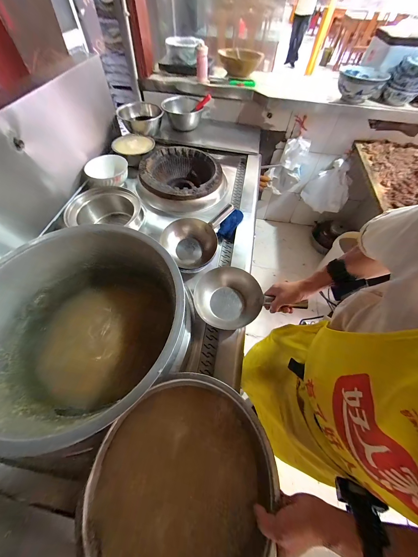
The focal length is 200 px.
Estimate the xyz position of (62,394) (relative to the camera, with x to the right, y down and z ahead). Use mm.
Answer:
(-471, 373, 634)

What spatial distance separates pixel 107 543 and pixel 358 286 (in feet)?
2.227

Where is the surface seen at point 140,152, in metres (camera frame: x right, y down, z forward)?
(-0.365, -0.673, 1.050)

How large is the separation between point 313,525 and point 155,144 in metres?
1.517

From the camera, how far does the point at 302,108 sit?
1.269 metres

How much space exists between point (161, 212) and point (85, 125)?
657mm

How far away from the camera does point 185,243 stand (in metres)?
0.758

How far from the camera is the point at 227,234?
2.754ft

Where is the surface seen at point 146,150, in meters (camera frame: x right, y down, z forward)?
(-0.339, -0.694, 1.071)

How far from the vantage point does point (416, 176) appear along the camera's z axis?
45.53 inches

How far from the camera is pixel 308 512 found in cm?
32.6

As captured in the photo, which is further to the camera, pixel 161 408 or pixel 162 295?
pixel 162 295

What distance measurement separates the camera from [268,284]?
1.623m

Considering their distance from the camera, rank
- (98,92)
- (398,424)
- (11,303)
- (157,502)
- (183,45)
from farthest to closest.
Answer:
(183,45) → (98,92) → (11,303) → (157,502) → (398,424)

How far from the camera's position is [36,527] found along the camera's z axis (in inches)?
17.80

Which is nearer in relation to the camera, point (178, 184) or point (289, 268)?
point (178, 184)

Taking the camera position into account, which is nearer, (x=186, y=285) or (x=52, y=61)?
(x=186, y=285)

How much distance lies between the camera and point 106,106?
1.059 metres

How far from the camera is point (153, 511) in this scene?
38.0 cm

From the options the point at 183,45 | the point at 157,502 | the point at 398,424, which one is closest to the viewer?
the point at 398,424

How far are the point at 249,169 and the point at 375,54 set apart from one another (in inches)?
47.60

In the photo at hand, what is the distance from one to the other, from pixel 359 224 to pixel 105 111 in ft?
6.590

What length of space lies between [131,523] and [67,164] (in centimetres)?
139.3
